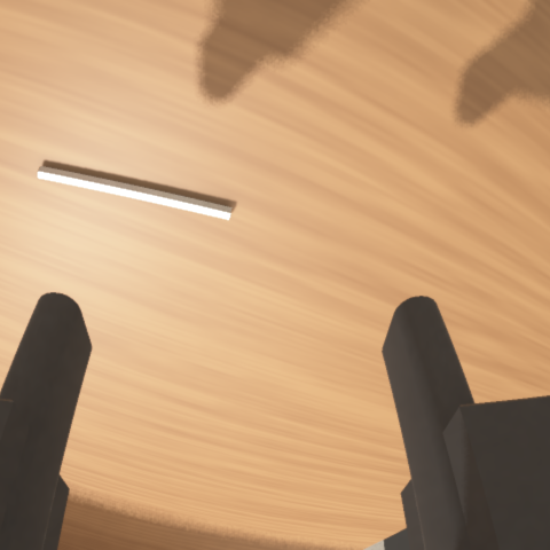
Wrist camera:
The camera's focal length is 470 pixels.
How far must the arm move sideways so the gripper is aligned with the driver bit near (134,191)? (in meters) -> 0.032 m to the left
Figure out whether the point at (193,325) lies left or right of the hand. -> left
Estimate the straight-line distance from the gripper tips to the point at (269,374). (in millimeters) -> 110 mm
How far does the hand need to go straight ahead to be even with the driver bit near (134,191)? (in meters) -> 0.058 m
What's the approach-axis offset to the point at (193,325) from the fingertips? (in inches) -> 2.4 in
